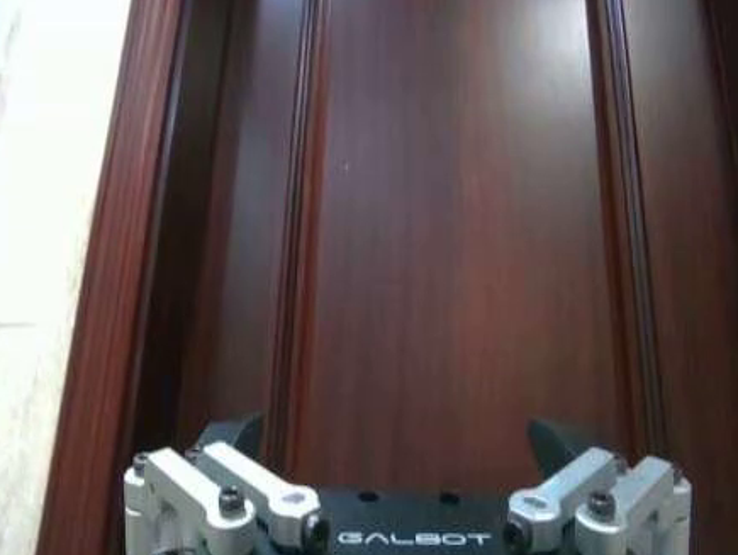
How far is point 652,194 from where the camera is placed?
0.66 meters

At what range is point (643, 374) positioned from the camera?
0.61 metres

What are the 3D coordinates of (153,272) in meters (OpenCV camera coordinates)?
(-0.234, -0.004, 0.597)

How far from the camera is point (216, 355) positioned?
0.67 metres

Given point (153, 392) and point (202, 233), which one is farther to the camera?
point (202, 233)

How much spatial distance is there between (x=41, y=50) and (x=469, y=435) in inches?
24.41

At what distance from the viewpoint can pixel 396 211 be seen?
27.47 inches

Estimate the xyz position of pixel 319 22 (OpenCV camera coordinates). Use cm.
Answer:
(-7.1, -27.3, 77.7)

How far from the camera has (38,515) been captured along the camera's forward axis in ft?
1.77

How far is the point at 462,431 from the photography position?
621mm

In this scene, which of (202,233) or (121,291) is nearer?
(121,291)

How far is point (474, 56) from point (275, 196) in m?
0.30

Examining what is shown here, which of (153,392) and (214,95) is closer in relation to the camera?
(153,392)

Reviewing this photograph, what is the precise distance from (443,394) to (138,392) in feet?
1.08

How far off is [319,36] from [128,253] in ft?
1.16

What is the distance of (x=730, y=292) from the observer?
2.021ft

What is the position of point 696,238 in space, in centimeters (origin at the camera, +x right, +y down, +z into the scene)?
(37.8, -3.4, 63.6)

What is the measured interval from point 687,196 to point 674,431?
0.21 metres

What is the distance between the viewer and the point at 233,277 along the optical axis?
0.69 m

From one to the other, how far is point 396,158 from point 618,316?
0.30 meters

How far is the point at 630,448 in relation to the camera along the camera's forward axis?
0.59 m
